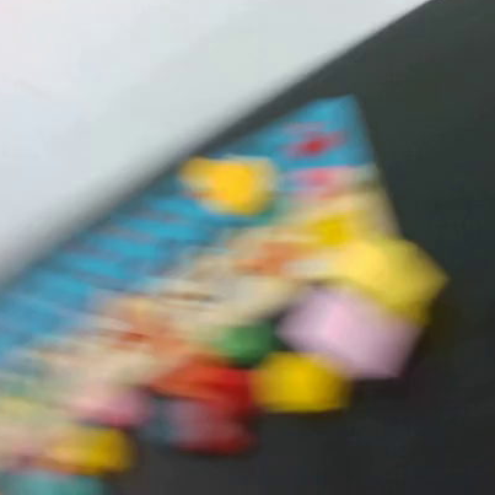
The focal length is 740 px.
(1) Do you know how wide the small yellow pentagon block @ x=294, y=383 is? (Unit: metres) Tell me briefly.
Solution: Edge to edge, the small yellow pentagon block @ x=294, y=383 spans 0.035 m.
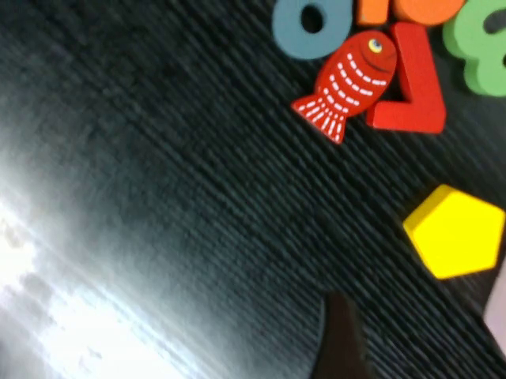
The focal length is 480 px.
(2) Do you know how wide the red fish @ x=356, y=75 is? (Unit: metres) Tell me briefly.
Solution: Edge to edge, the red fish @ x=356, y=75 spans 0.023 m.
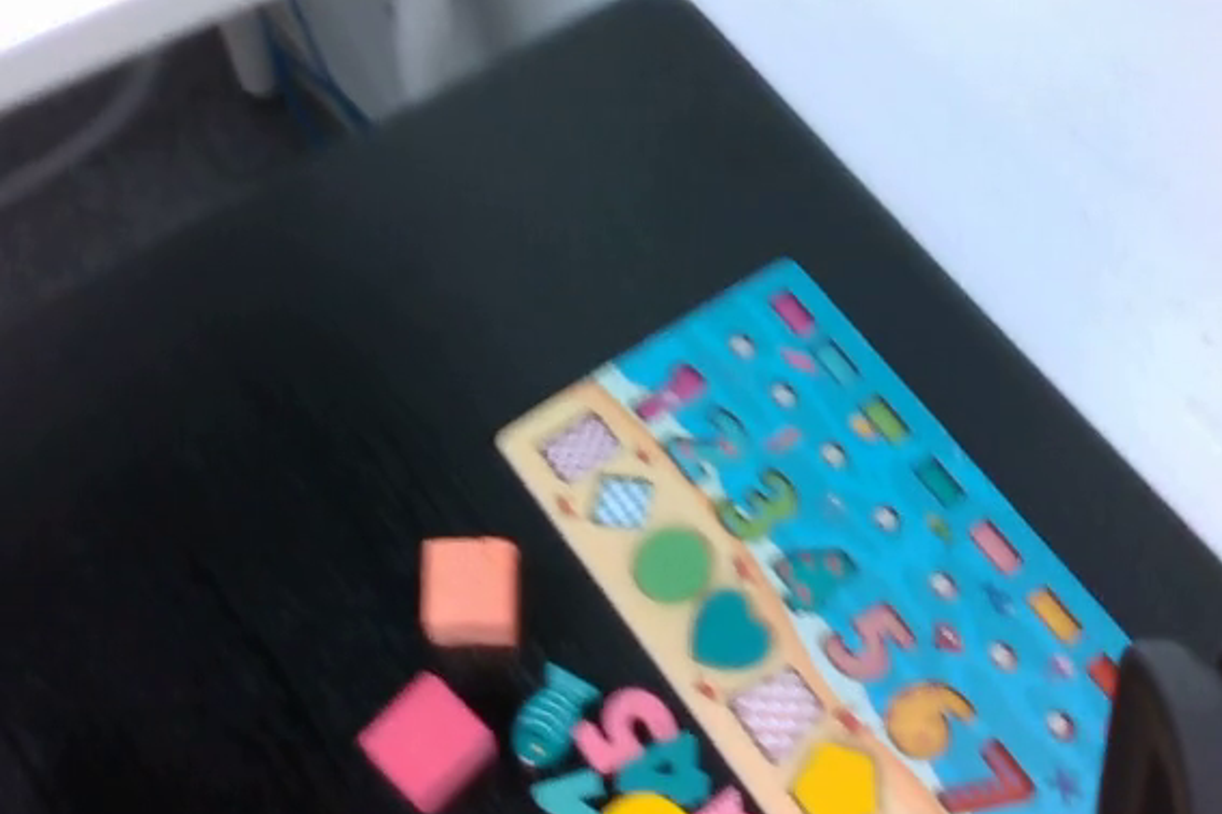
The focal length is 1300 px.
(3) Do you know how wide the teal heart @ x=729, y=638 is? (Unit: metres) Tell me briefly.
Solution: Edge to edge, the teal heart @ x=729, y=638 spans 0.032 m.
